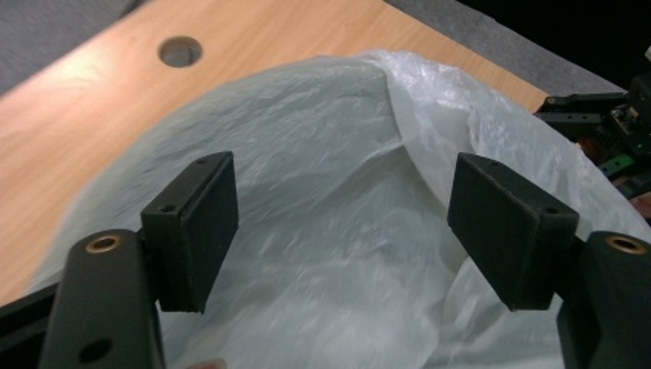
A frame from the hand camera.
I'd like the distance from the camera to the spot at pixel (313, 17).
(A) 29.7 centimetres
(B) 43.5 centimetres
B
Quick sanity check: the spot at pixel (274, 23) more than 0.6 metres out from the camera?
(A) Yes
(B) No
B
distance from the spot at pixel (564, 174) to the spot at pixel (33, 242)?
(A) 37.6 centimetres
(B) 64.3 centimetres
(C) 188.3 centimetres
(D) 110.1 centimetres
A
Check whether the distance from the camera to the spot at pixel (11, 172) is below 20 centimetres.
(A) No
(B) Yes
A
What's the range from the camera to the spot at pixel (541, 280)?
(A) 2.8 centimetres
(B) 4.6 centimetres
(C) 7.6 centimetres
C
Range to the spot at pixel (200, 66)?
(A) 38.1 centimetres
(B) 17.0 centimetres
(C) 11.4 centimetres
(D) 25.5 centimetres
A
